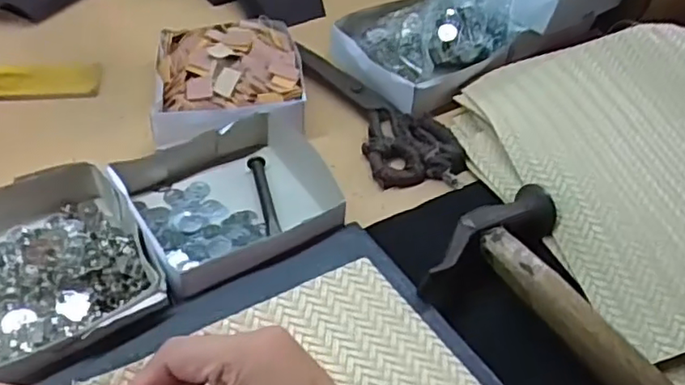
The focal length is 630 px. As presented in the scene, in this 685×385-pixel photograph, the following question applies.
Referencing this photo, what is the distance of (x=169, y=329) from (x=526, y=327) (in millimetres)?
229

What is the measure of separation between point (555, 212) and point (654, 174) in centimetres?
8.8

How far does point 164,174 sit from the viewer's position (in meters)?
0.491

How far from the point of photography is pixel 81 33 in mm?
629

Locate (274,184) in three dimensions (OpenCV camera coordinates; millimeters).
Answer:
(-54, -6, 504)

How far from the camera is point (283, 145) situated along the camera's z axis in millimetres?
521

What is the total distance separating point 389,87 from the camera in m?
0.568

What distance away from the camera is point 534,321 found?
410 millimetres

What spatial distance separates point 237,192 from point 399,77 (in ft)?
0.593

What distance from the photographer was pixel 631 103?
1.795 ft

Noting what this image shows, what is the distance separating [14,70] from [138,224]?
27.5 cm

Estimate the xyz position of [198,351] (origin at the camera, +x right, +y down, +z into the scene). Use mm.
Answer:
(-69, 76, 299)

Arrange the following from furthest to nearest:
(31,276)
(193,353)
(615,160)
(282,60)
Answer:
(282,60), (615,160), (31,276), (193,353)

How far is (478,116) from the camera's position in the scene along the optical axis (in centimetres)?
54.4

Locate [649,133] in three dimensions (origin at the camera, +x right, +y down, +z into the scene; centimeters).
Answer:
(25.6, -5.0, 52.2)

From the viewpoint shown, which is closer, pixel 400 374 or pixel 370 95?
pixel 400 374

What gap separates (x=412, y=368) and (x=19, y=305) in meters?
0.256

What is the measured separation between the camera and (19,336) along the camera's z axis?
1.285ft

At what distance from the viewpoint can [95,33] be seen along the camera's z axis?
627 millimetres

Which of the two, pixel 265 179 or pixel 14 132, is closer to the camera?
pixel 265 179

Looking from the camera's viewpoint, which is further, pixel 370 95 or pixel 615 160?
pixel 370 95

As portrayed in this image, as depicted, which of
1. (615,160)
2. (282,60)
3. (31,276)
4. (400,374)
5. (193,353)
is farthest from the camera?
(282,60)

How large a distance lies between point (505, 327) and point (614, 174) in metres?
0.158
